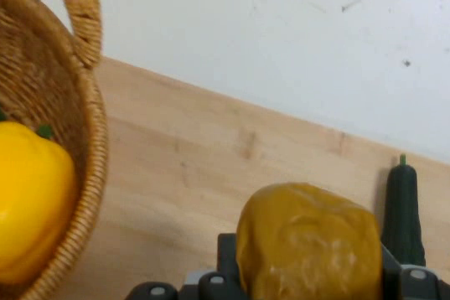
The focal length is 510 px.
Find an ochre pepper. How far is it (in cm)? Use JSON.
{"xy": [310, 256], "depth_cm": 15.3}
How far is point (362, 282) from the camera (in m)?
0.152
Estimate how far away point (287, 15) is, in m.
0.412
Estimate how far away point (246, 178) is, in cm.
35.2
